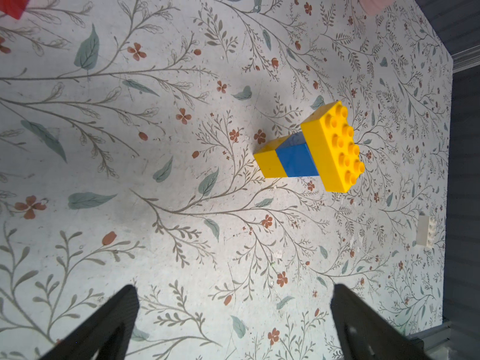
Prompt: Sweeping right in the camera image, does the gripper travel toward or away from the yellow brick seen at (328, 131)?
Response: toward

Prompt: If this photo were mirrored horizontally, on which side of the yellow brick seen at (328, 131) would the gripper appear, right or left?
Response: right

